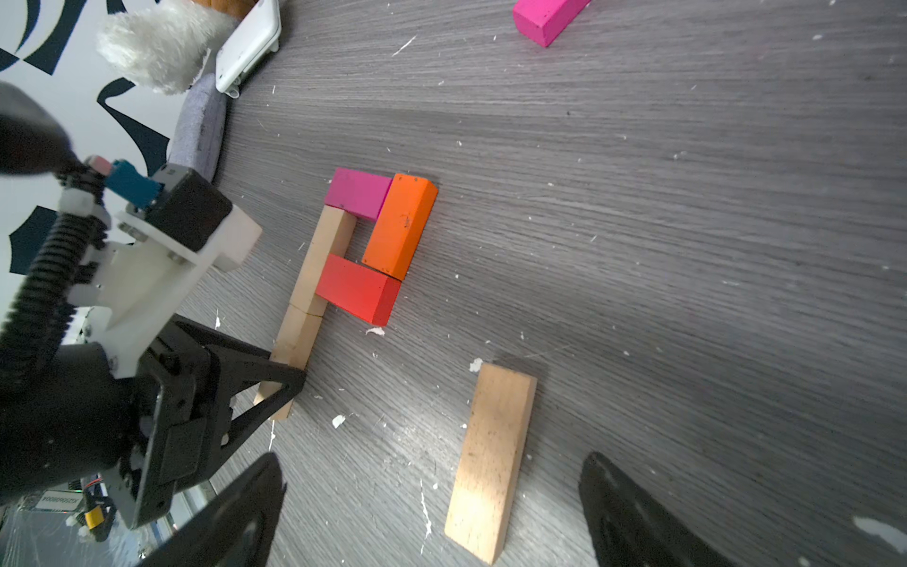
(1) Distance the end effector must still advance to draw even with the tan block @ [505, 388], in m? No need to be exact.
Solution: 0.05m
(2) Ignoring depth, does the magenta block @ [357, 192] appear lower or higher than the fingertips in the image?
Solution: higher
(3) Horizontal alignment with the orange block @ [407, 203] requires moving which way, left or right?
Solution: left
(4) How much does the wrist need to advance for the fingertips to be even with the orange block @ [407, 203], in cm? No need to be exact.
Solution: 14cm
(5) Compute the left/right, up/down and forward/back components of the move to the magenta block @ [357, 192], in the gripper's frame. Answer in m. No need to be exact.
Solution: left: 0.06m / up: 0.04m / forward: 0.17m
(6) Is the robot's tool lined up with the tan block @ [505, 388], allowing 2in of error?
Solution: yes
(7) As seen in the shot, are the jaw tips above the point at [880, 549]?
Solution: yes
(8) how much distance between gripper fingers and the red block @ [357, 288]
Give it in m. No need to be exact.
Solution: 0.13m
